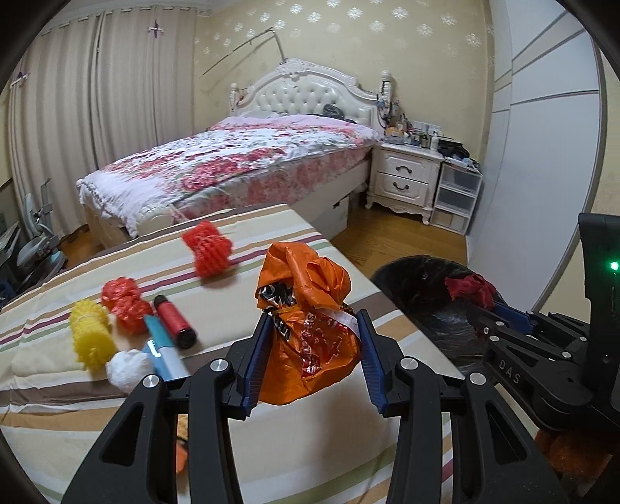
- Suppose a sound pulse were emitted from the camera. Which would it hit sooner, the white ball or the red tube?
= the white ball
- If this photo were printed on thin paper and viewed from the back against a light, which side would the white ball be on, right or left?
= right
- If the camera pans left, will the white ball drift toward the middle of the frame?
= yes
